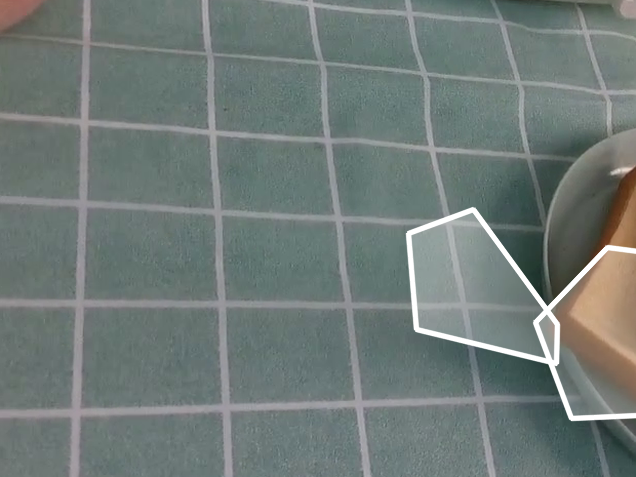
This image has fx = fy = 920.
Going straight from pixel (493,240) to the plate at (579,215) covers 4.0 centimeters.
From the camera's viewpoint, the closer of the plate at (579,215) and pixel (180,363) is pixel (180,363).
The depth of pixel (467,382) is 35.8 centimeters.
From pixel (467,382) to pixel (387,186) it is 9.2 centimeters.
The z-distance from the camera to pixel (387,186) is 39.5 centimeters.
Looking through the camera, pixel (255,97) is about 39.7 centimeters away.
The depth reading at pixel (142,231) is 34.8 centimeters.
